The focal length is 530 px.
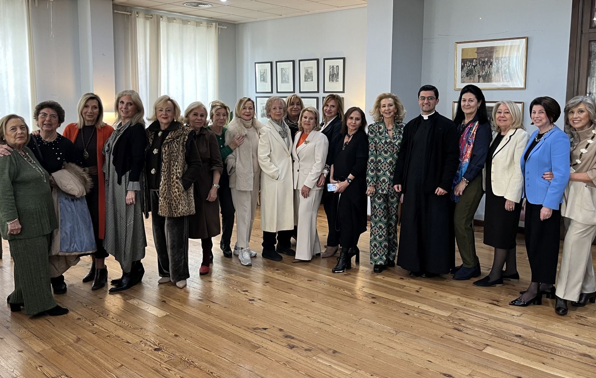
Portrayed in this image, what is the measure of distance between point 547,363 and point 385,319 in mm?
1052

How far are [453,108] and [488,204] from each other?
2.78 metres

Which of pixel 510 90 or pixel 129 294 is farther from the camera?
pixel 510 90

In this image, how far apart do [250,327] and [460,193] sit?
203cm

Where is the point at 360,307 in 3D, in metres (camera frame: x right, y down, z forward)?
(0.46, 0.87, 3.91)

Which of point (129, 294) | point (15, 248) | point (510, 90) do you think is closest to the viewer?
point (15, 248)

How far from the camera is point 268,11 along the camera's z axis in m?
8.03

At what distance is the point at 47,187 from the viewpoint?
3642 mm

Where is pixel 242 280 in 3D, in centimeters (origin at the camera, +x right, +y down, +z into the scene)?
(-47, 77, 452)

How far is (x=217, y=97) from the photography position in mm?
9219

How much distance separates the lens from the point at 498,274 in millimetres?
4385

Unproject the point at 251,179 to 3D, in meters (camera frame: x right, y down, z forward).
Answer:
(-0.42, -0.09, 4.82)

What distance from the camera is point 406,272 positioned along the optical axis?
4758 millimetres

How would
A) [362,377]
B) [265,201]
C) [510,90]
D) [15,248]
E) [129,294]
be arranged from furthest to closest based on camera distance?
1. [510,90]
2. [265,201]
3. [129,294]
4. [15,248]
5. [362,377]

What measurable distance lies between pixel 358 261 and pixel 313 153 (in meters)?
1.12

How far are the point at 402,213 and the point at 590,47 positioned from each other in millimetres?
3006

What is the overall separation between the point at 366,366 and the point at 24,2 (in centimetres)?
650

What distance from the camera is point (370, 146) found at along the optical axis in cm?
461

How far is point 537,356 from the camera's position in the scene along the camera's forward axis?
123 inches

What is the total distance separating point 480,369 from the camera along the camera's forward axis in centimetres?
298

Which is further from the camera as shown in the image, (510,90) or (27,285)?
(510,90)

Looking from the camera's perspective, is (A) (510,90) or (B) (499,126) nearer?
(B) (499,126)

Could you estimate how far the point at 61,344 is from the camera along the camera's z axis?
3.27 meters
